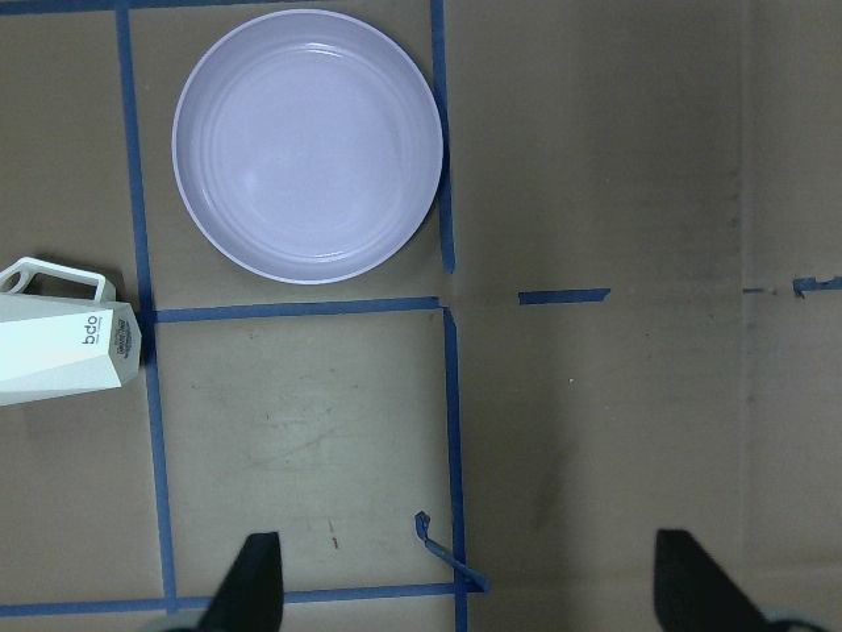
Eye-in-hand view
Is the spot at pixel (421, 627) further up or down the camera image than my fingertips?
down
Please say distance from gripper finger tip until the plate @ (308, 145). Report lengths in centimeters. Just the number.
37.7
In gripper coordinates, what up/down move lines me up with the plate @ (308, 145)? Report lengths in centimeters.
up by 15.7
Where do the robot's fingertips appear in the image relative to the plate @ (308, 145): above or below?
below
